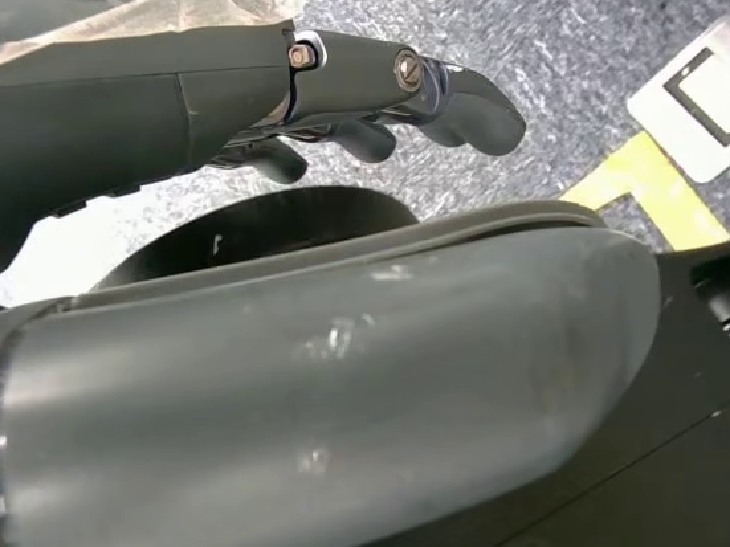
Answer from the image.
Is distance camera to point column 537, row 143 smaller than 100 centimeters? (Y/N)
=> Y
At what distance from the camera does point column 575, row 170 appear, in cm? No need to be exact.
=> Relative to the camera, point column 575, row 170 sits at a depth of 61 centimeters.
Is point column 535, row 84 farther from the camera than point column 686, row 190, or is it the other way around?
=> Of point column 535, row 84 and point column 686, row 190, the one sitting further away is point column 535, row 84.
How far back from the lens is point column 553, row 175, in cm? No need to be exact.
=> The depth of point column 553, row 175 is 63 centimeters.
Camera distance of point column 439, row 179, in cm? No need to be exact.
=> Point column 439, row 179 is at a depth of 71 centimeters.
